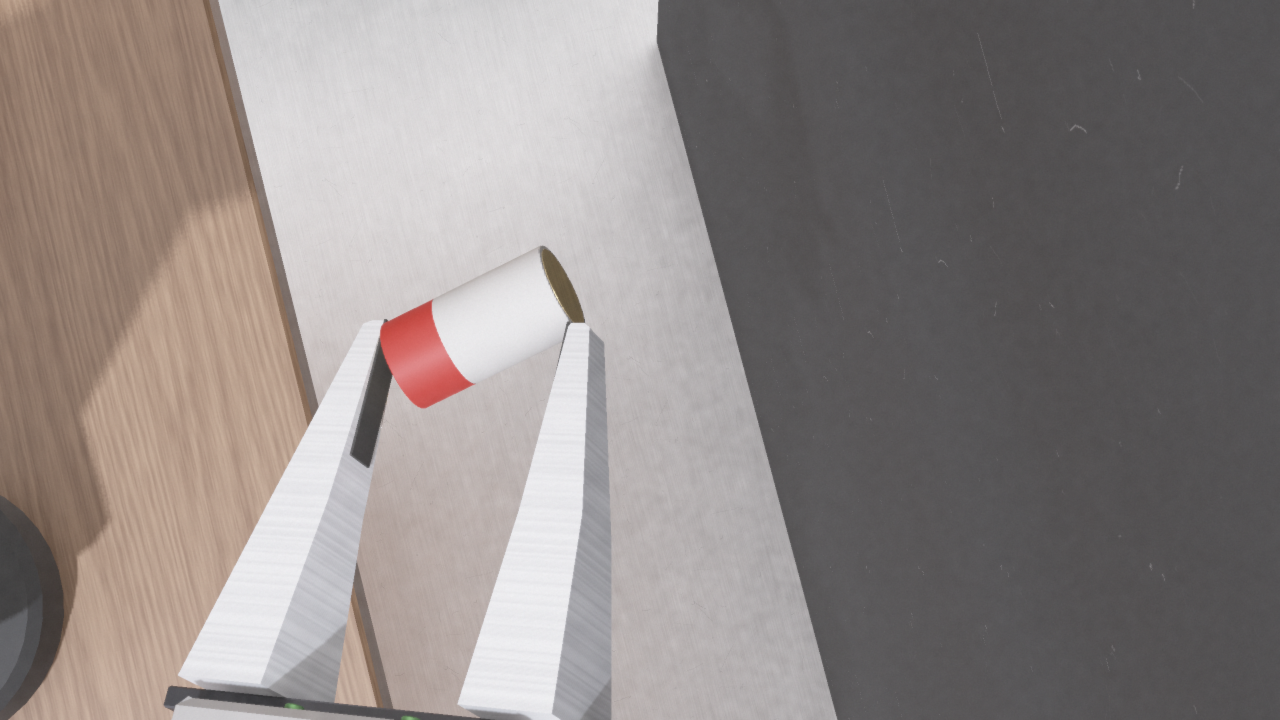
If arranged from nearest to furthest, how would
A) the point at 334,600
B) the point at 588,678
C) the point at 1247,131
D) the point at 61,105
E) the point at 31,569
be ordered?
1. the point at 1247,131
2. the point at 588,678
3. the point at 334,600
4. the point at 31,569
5. the point at 61,105

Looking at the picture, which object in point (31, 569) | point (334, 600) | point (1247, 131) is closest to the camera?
point (1247, 131)

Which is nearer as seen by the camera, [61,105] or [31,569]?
[31,569]

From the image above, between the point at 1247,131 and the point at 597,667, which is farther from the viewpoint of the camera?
the point at 597,667

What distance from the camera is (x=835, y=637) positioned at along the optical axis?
151.0 centimetres

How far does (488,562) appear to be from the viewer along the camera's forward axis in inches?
66.89

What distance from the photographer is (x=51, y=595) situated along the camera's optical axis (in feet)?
2.414

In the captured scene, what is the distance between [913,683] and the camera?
111.2 centimetres

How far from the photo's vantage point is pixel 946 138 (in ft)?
2.151

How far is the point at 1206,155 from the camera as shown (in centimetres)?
40.9

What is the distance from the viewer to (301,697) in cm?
56.1

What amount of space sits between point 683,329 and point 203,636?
3.844 feet

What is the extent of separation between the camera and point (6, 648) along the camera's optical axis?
719mm

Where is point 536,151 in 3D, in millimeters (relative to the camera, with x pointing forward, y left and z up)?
(1731, 83, 168)

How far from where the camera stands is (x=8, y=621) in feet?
2.360

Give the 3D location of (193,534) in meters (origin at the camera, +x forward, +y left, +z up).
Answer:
(0.757, 0.157, -0.061)

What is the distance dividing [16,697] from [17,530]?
0.185ft

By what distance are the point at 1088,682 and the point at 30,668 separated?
0.348 meters

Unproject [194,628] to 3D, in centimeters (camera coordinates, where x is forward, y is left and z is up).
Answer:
(75.4, 15.6, -9.4)

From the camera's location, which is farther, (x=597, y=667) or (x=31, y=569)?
(x=31, y=569)

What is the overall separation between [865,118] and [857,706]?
75.6 cm

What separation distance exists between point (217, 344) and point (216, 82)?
9.5 centimetres

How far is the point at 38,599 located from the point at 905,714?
0.592 m
